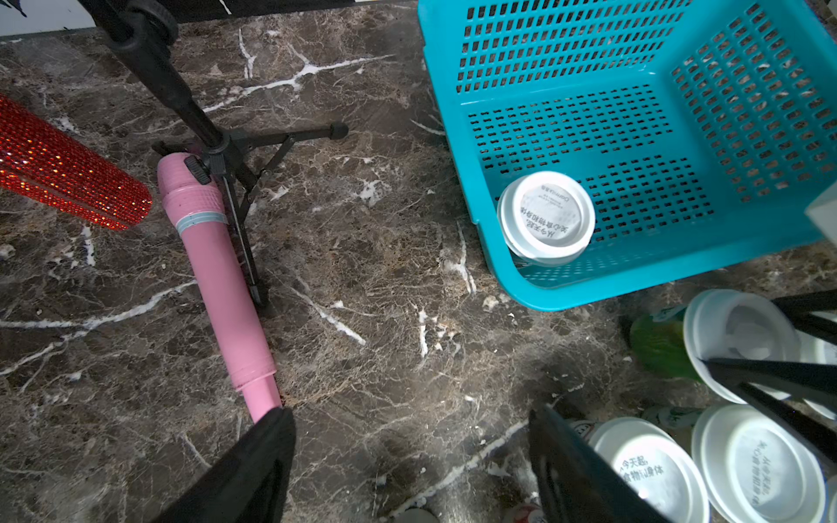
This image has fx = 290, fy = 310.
In the camera view, which side of the red sparkly microphone at pixel (x=91, y=186), right or left, faces away from the gripper?
[A] left [B] right
[A] left

If the image were mistakenly rotated a full 360 degrees, which side of centre would the red sparkly microphone at pixel (x=91, y=186) land on, left or right?
[A] left [B] right
[A] left

Would a gripper nudging the black tripod stand at pixel (x=141, y=29) straight to the image's closest side edge push it right or left?
[A] left [B] right
[A] left

